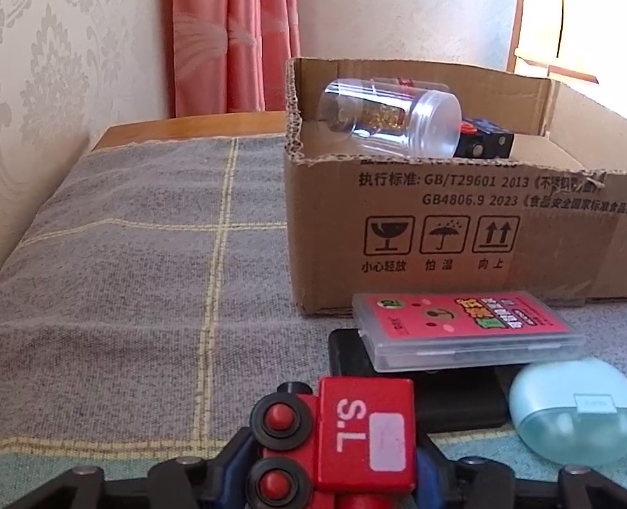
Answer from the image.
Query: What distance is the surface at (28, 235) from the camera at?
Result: About 27.8 cm
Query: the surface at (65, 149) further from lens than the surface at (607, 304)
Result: Yes
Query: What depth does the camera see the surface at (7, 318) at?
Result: About 20.4 cm
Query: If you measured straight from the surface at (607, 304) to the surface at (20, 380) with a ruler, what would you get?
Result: About 30.5 cm
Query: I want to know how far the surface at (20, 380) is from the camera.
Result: About 17.8 cm
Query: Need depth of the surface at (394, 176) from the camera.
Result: About 17.7 cm
